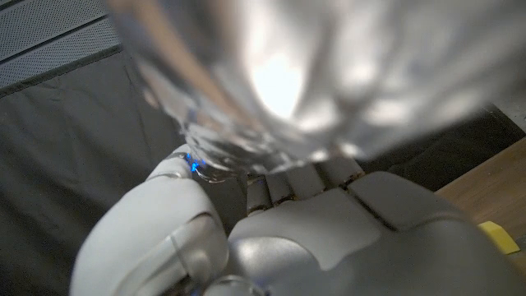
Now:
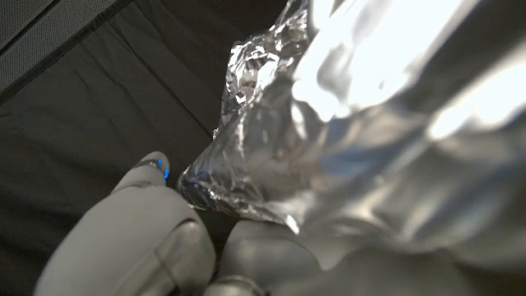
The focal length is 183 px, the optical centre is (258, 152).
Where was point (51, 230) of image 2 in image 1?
[51, 202]
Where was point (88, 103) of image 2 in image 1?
[126, 96]
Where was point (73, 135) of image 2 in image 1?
[104, 120]
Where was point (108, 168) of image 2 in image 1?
[124, 159]
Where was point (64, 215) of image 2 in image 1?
[69, 191]
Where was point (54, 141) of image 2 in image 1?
[85, 121]
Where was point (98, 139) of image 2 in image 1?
[124, 129]
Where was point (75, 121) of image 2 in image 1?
[109, 108]
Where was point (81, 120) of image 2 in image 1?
[115, 109]
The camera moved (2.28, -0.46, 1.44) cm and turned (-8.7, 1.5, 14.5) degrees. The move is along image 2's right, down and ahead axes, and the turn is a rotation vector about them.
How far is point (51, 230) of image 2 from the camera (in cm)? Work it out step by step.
Match in image 1: (51, 202)
Lens distortion: small, but non-square pixels can throw off triangulation
Estimated depth ≈ 50.1 cm
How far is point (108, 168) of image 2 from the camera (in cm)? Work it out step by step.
Match in image 1: (124, 159)
Lens distortion: small
With the camera's turn undone = (124, 159) rotated by (8.7, -1.5, -14.5) degrees = (120, 166)
Parallax in x = 120 - 108 = 12 px
Pixels from centre = 120 - 258 = -138 px
Depth = (focal length · move right - pixels from centre · move ahead) / parallax = (183 · 2.28 - (-138) · 1.44) / 12 = (417.24 - (-198.72)) / 12 = 615.96 / 12 = 51.3 cm
